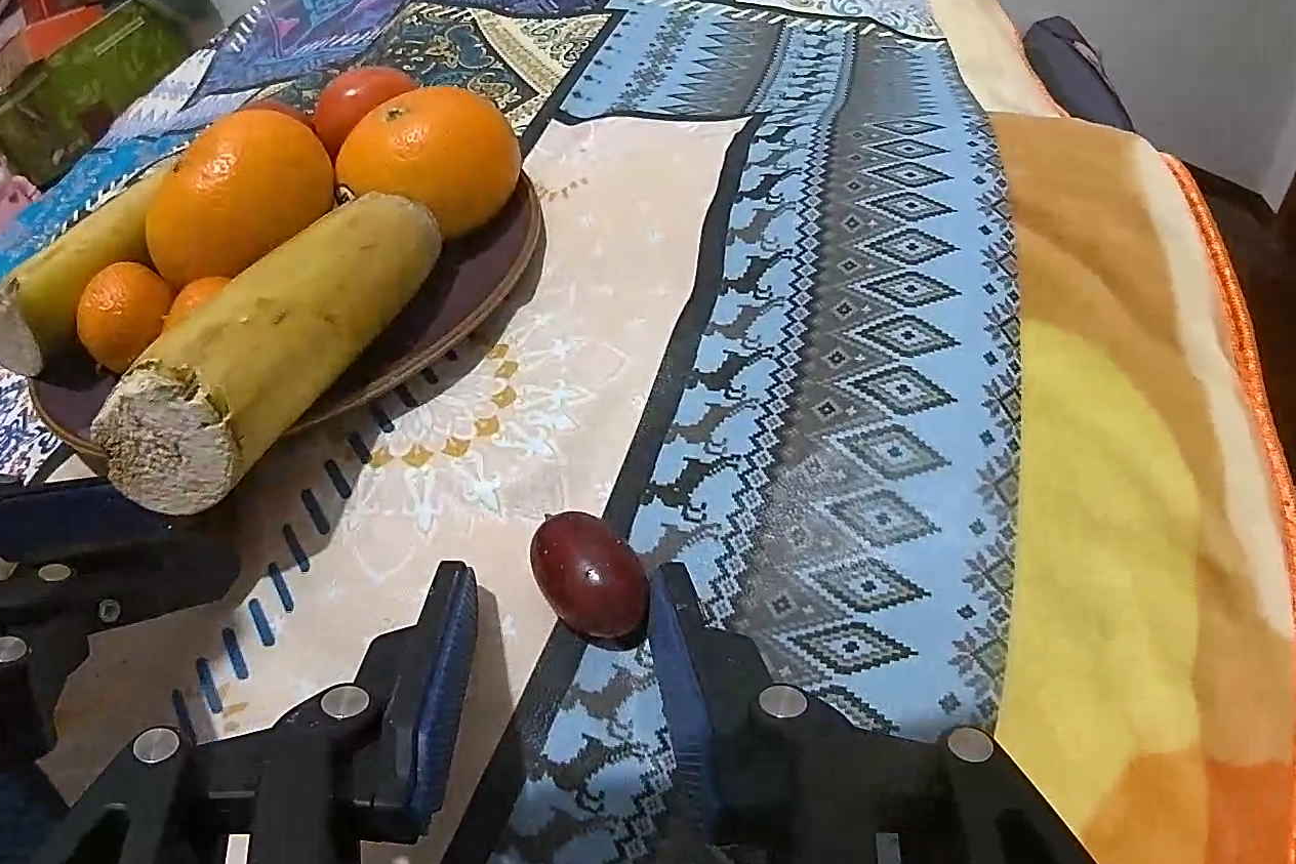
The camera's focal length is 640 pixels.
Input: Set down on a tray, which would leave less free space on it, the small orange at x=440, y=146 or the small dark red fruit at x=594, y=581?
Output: The small orange
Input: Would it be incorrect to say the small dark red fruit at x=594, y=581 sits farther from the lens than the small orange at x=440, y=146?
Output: Yes
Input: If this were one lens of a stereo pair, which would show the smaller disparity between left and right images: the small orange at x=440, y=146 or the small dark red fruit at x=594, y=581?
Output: The small orange
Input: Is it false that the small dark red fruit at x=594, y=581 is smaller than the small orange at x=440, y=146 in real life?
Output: No
